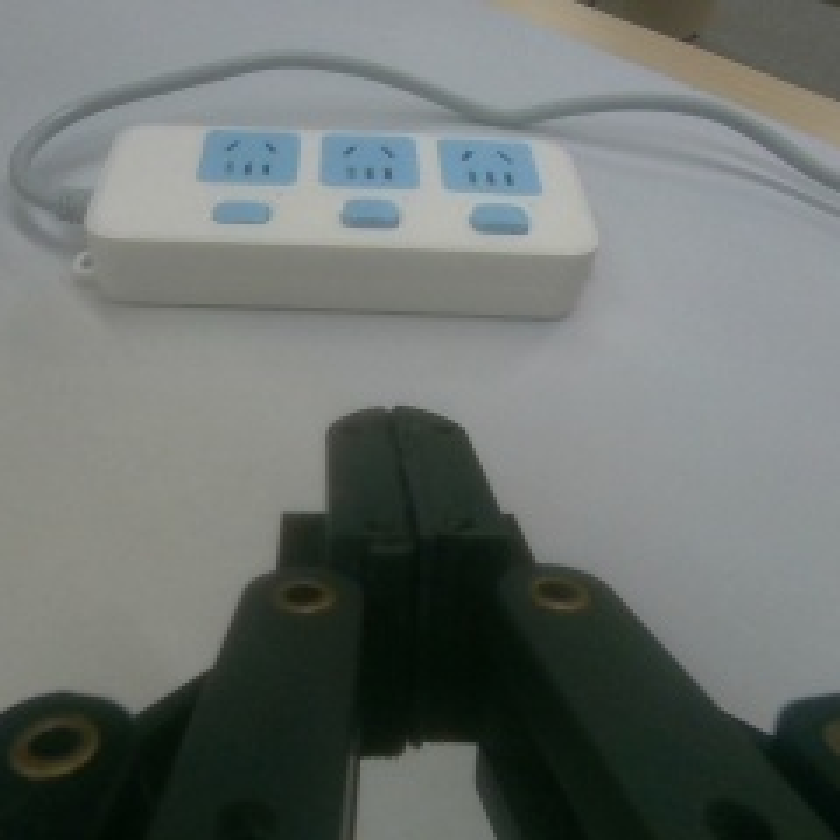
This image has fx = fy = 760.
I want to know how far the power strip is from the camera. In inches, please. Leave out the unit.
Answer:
9.7
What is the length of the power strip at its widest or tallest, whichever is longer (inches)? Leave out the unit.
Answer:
6.5
